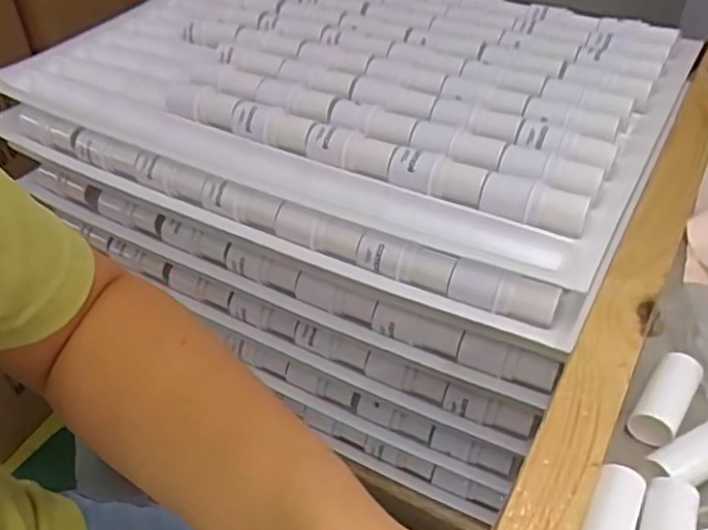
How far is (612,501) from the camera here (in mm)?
278

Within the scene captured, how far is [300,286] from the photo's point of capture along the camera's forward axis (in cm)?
44.2

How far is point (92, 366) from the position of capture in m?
0.30

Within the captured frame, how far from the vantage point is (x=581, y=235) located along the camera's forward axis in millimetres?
371

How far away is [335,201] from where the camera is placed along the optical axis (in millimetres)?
399

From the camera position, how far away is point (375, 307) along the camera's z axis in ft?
1.37

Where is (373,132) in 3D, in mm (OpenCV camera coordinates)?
(11, -82, 425)

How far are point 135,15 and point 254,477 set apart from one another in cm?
50.4

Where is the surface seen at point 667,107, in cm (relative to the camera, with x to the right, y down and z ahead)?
(21.3, -10.6, 47.7)

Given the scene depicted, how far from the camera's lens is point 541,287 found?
35.6 centimetres

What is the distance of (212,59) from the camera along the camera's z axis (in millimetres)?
512

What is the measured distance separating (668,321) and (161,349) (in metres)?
0.27

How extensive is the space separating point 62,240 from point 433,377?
0.25 metres

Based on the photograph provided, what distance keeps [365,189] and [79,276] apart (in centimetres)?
17.8

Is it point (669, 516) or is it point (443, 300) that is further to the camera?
point (443, 300)

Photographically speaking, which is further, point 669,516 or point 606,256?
point 606,256

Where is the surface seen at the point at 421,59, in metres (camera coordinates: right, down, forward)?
(0.048, -0.149, 0.499)

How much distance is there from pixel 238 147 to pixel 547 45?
23.9 centimetres

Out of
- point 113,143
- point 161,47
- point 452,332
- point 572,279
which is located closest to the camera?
point 572,279

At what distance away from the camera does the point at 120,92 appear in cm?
50.2

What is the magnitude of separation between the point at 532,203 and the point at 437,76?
0.14m

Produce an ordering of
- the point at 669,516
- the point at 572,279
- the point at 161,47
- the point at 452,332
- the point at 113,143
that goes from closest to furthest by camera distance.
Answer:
the point at 669,516, the point at 572,279, the point at 452,332, the point at 113,143, the point at 161,47
